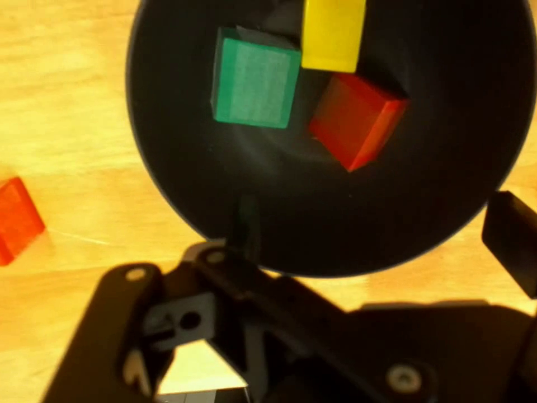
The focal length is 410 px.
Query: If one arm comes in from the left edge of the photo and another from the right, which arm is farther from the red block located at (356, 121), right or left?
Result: Left.
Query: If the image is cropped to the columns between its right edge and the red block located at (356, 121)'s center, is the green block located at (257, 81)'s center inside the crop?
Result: No.
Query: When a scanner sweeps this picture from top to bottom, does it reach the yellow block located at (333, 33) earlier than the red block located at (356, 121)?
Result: Yes.
